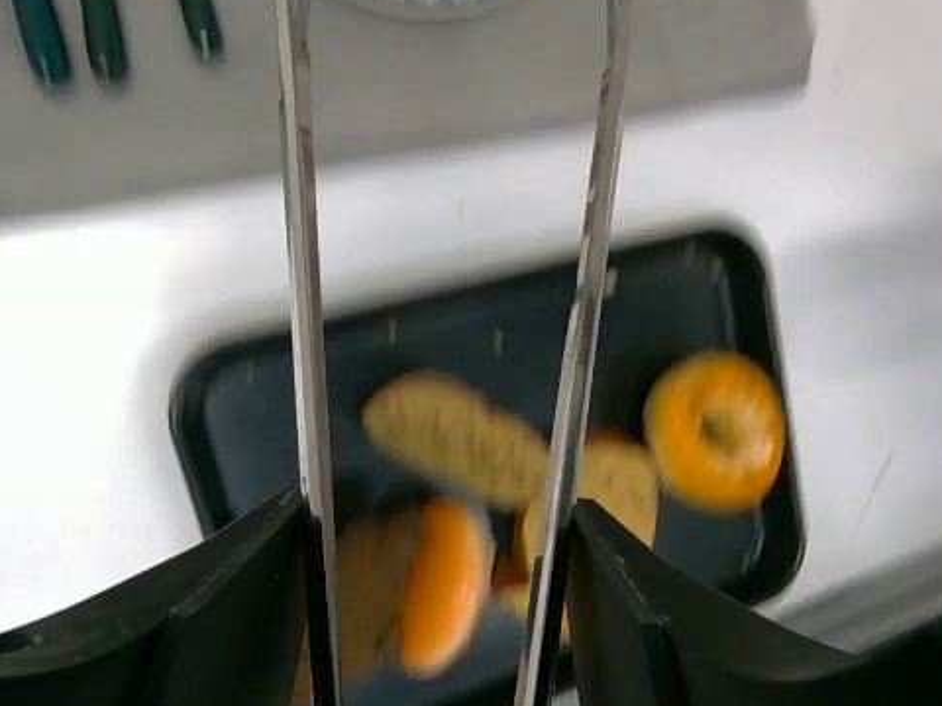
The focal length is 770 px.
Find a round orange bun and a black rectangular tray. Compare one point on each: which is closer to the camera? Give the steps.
Round orange bun: at (448, 589), depth ≈ 37.0 cm
Black rectangular tray: at (691, 295), depth ≈ 45.6 cm
Comparison: 37.0 < 45.6
Answer: round orange bun
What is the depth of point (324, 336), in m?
0.38
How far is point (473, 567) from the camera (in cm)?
37.3
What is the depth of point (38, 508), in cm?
34.3
